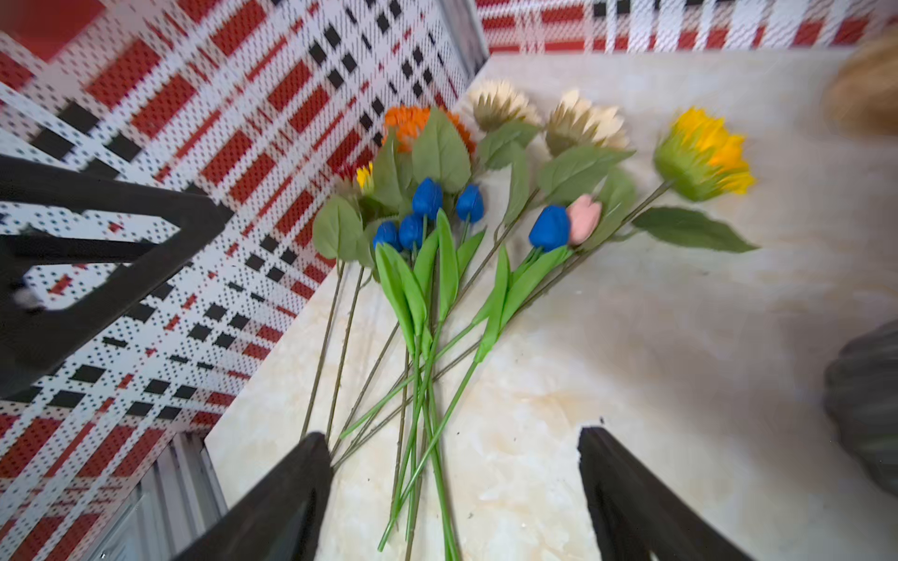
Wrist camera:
So how far away from us is the blue bloom at (550, 232) in this picture?
Answer: About 28.5 cm.
Distance from the jaw tips to the pink tulip along the approach axis?
Answer: Estimated 23.0 cm.
Say the move that gets the fingers lined up with the pink tulip.
Answer: 12.3 cm to the right and 0.6 cm up, roughly.
Estimate the left/right move needed to align the gripper with the blue bloom at (550, 232).
Answer: Probably 8.7 cm to the right.
